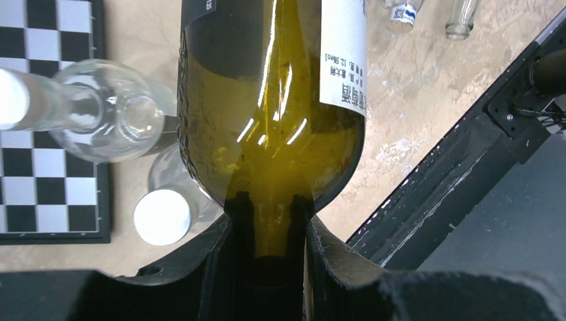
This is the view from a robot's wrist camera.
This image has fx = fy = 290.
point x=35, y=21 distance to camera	34 centimetres
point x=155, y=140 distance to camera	28 centimetres
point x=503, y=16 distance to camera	42 centimetres
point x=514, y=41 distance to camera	43 centimetres
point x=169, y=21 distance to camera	37 centimetres
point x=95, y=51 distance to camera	35 centimetres
